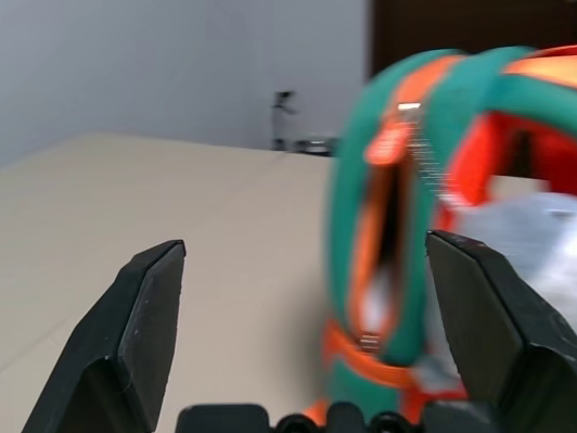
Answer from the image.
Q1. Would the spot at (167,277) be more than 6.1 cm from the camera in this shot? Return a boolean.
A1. True

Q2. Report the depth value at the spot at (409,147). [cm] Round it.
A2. ~23 cm.

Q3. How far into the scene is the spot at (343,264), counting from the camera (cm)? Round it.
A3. ~26 cm.

